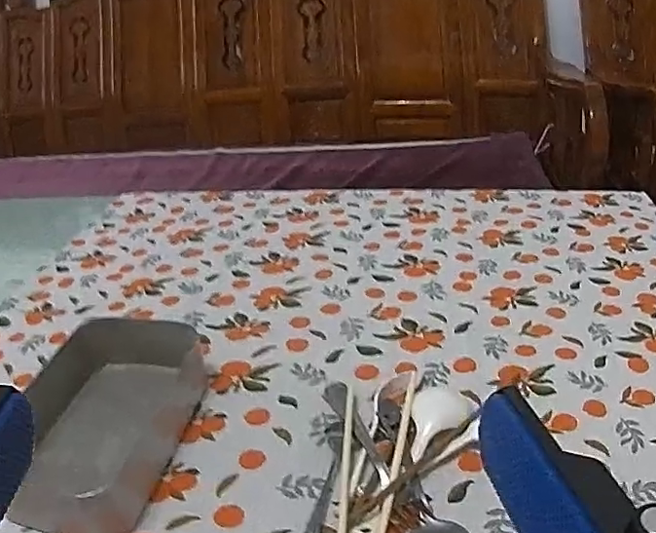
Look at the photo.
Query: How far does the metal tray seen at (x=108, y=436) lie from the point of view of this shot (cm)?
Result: 46.1 cm
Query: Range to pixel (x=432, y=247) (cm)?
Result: 72.5 cm
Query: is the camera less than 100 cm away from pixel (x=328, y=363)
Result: Yep
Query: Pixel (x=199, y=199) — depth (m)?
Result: 0.918 m
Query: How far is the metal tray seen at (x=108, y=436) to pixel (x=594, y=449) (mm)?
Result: 388 mm
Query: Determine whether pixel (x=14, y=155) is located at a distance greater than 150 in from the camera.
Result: Nope
